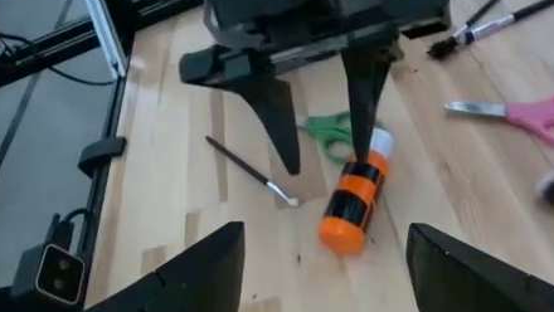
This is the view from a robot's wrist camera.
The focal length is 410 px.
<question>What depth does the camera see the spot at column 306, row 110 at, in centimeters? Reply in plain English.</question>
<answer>The spot at column 306, row 110 sits 41.5 centimeters from the camera.</answer>
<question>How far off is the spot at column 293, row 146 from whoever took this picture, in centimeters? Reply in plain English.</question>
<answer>The distance from the camera to the spot at column 293, row 146 is 28.6 centimeters.</answer>
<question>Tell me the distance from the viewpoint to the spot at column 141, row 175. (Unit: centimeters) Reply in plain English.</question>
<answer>The camera sees the spot at column 141, row 175 at a depth of 43.8 centimeters.</answer>
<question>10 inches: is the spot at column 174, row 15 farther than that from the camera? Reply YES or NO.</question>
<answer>YES</answer>
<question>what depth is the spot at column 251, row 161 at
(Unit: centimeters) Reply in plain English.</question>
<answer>The camera sees the spot at column 251, row 161 at a depth of 39.6 centimeters.</answer>
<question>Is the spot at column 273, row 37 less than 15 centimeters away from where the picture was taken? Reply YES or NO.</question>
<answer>NO</answer>
